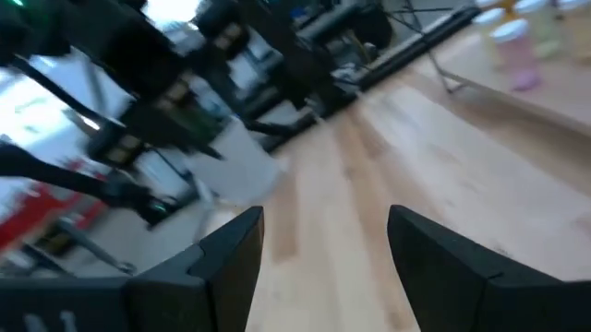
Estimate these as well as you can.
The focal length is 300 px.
Operator: fingertips to the pink bottle, forward component along the gripper's pointing direction only? In cm, please. Round it.
Robot: ~19 cm
Operator: How far left or right of the fingertips is the pink bottle? In cm, please. Round it.
Robot: right by 18 cm
Operator: What's the image-vertical offset of the pink bottle from the gripper's line in the wrist camera? In cm, please. Round it.
Robot: up by 7 cm
